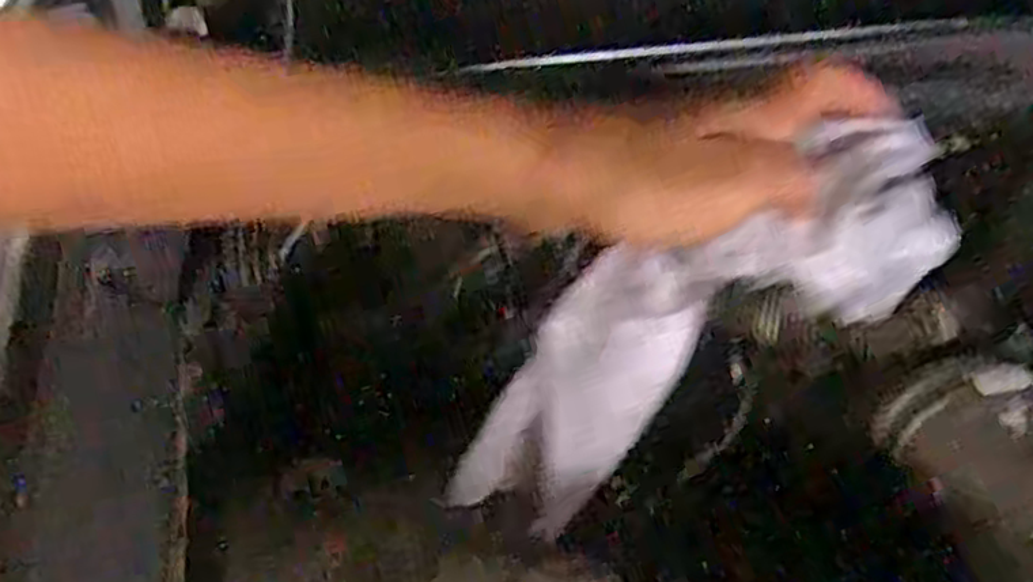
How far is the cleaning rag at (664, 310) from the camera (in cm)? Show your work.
Opposite edges: (448, 482), (931, 158)
Actual size ≈ 26.1 cm
Size in the image = √((931 - 448)² + (482 - 158)²) = 582 px
Focal length ≈ 920 px
Distance = focal length · actual size / size in the image = 920 · 26.1 / 582 = 41.3 cm
